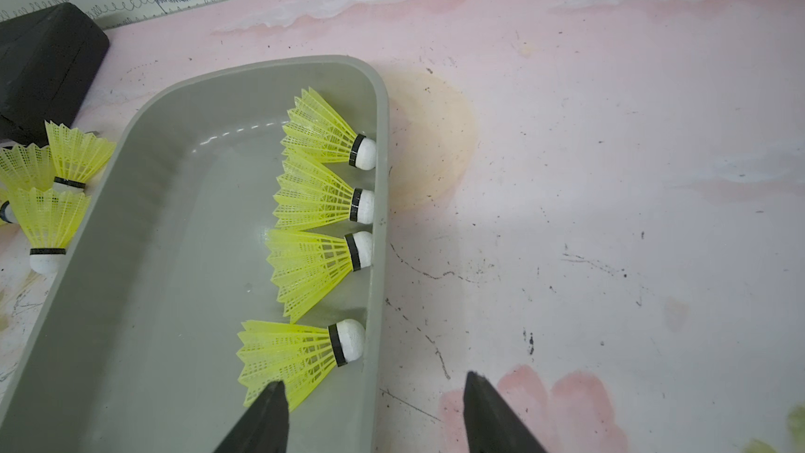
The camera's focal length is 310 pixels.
Distance from the claw tips to the shallow grey plastic storage box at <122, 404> is estimated at 27.3 cm.
To be level with the neon yellow shuttlecock at <291, 353>, the gripper must still advance 7.7 cm.
The side-to-side move that centers the gripper on the neon yellow shuttlecock at <291, 353> is 5.2 cm left.
